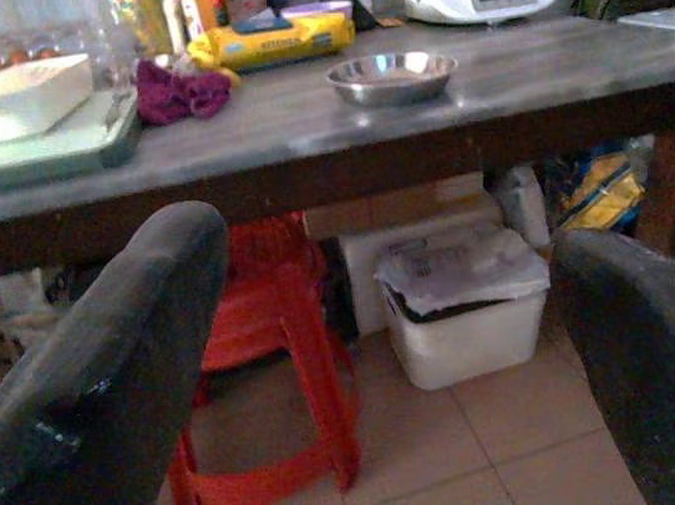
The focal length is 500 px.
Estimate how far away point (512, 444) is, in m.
0.95
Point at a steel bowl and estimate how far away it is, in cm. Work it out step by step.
Location: (396, 87)
Edge pixels: (332, 85), (451, 72)
Size in pixels = √((451 - 332)² + (85 - 72)²) = 120 px
Real size ≈ 13.0 cm
Distance = focal length · real size / size in pixels = 500 · 13.0 / 120 = 54.2 cm
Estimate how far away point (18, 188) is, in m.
0.47
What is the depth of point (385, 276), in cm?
102.6
